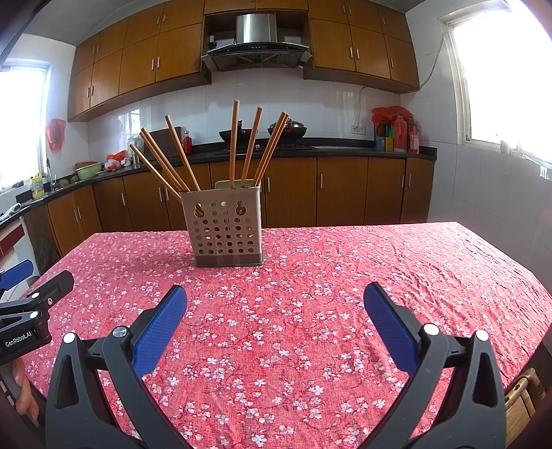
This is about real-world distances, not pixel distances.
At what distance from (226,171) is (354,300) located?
1298 mm

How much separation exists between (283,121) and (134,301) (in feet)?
1.151

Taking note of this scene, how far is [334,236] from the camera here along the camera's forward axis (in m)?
0.472

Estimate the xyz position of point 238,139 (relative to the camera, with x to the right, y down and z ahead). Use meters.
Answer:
(-0.282, -0.643, 1.513)

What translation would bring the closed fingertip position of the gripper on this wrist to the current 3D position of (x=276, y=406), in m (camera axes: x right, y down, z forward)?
(0.000, 0.129, 0.012)

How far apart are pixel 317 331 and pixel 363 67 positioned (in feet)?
6.444

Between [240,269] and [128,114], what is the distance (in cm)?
229.7

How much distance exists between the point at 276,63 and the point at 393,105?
1.307 m

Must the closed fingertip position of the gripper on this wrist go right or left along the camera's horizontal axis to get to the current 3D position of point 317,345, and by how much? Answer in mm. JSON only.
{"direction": "right", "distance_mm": 46}

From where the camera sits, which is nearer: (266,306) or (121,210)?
(266,306)

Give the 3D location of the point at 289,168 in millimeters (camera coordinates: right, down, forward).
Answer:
(96, -389, 1431)

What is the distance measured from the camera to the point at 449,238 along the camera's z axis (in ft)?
1.405

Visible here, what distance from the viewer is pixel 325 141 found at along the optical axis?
189.7 centimetres

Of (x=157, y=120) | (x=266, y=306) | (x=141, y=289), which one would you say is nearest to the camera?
(x=266, y=306)

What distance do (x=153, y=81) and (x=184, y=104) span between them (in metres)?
0.449

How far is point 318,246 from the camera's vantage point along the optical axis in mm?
432

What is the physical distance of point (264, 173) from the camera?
1.432 m

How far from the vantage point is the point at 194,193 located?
0.313 meters

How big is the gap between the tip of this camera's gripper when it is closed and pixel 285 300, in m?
0.171

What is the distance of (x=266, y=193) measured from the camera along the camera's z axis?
148.1cm

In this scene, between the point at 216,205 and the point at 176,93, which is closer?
the point at 216,205

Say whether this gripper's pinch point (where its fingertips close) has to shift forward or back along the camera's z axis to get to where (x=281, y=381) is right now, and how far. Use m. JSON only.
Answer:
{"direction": "forward", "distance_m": 0.039}

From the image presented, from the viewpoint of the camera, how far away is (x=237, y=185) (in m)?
0.366

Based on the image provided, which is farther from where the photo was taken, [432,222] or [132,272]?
[432,222]

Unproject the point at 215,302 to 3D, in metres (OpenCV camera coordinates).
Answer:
(-0.085, 0.110, 0.282)

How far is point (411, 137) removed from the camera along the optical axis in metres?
1.503

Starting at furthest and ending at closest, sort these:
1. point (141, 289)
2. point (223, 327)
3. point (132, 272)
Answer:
point (132, 272) → point (141, 289) → point (223, 327)
